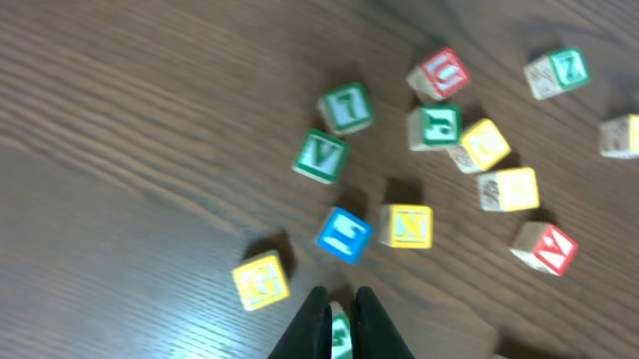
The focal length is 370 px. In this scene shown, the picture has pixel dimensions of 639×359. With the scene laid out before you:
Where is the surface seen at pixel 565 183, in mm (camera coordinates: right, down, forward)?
(213, 3, 307)

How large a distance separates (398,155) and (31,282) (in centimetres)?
28.0

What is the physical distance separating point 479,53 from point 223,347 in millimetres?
311

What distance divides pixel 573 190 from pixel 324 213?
0.714 ft

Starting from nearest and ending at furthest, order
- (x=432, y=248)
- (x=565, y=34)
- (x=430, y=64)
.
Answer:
1. (x=430, y=64)
2. (x=432, y=248)
3. (x=565, y=34)

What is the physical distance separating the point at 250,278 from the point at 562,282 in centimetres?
25.8

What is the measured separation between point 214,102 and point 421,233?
0.597 ft

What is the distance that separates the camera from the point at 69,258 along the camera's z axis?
0.268m

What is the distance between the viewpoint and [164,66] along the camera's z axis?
0.925 ft

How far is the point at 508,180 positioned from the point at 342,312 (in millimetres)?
158

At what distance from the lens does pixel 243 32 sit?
289mm

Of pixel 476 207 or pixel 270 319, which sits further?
pixel 476 207

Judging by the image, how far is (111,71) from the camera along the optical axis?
0.913 feet

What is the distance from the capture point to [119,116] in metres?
0.277

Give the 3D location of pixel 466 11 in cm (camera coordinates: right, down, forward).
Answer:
(12.6, -14.4, 30.8)

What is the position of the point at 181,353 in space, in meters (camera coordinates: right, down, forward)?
(-0.100, 0.126, 0.271)

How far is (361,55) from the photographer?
29.7 centimetres

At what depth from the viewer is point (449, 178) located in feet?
0.976

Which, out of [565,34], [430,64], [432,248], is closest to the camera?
[430,64]

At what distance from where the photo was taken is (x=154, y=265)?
273mm

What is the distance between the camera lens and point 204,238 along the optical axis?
277mm

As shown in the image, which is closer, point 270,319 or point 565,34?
point 270,319

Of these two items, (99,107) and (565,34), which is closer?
(99,107)
